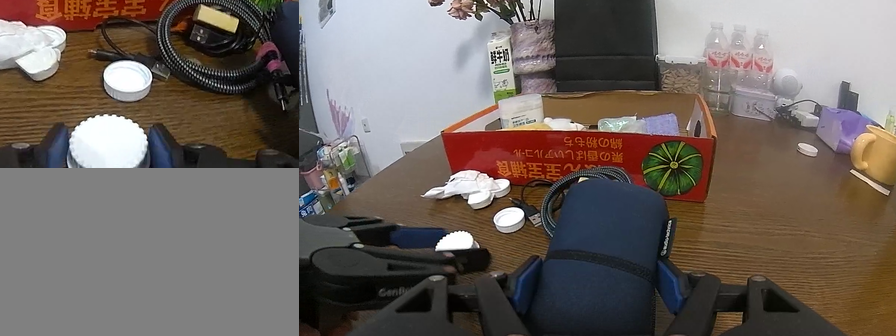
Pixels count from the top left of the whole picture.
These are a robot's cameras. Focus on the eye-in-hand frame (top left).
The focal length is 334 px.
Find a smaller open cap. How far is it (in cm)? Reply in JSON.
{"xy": [127, 80], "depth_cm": 20.4}
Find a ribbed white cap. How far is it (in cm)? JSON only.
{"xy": [108, 159], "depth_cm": 14.1}
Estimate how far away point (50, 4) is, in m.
0.242
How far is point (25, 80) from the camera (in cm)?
21.4
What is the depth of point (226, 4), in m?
0.242
